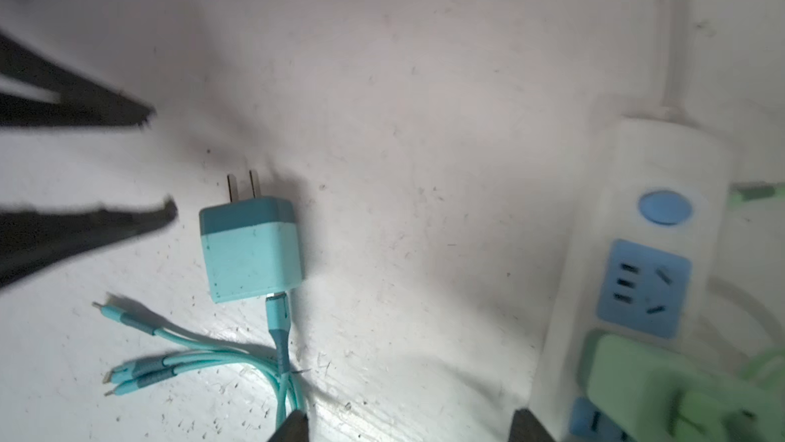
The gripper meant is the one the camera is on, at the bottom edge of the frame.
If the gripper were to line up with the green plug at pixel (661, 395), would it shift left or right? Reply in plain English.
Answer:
The answer is right.
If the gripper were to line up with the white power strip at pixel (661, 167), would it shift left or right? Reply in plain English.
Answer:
The answer is right.
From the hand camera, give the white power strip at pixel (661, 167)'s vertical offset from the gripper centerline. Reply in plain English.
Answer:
0.045 meters up in the wrist view.
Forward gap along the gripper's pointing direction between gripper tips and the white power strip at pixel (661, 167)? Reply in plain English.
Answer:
About 0.082 meters, forward only.
